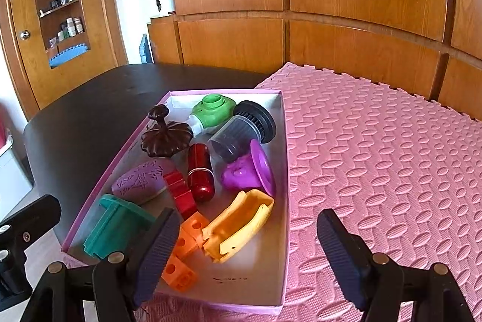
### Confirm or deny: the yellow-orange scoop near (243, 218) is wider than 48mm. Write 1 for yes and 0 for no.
0

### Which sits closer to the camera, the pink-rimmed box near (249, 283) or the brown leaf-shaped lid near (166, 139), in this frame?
The pink-rimmed box near (249, 283) and the brown leaf-shaped lid near (166, 139) differ in depth, and the closer of them is the pink-rimmed box.

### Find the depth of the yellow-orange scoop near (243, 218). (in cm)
Seen from the camera, the yellow-orange scoop near (243, 218) lies at a depth of 18.1cm.

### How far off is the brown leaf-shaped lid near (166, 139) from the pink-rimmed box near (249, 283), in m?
The straight-line distance between the pink-rimmed box near (249, 283) and the brown leaf-shaped lid near (166, 139) is 0.172m.

